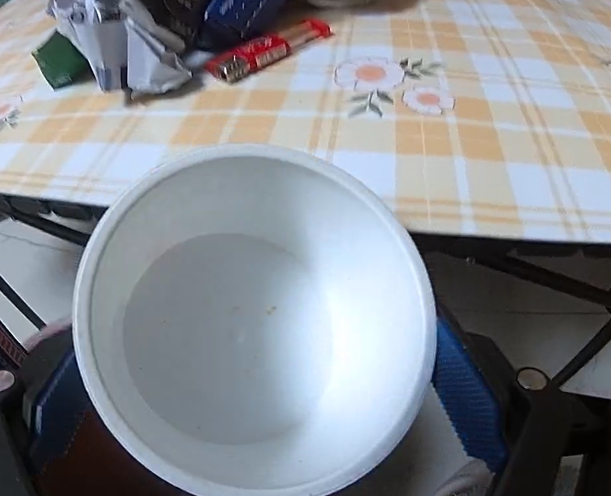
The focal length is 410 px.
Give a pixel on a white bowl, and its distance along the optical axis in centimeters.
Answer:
(253, 334), 10.5 centimeters

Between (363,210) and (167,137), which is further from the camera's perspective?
(167,137)

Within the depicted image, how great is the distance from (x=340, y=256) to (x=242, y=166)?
34mm

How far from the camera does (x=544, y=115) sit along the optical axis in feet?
0.576

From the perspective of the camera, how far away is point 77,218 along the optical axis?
0.174 meters

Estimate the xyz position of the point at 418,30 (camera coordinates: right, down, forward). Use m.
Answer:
(0.080, -0.143, 0.240)

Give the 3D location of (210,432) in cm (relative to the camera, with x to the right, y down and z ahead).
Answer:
(-2.2, 4.6, 9.1)

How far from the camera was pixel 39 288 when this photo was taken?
73.8 centimetres

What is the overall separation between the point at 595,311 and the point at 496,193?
26.25 inches

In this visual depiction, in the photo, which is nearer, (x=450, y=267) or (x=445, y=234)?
(x=445, y=234)

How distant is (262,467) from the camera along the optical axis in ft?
0.277

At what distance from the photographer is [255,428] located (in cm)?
9.6

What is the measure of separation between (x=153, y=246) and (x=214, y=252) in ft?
0.054

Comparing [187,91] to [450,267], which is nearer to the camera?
[187,91]

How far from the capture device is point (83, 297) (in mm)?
79

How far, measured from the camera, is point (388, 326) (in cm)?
10.0

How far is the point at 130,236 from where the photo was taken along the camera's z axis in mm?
90

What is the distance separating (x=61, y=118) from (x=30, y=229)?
82.0cm
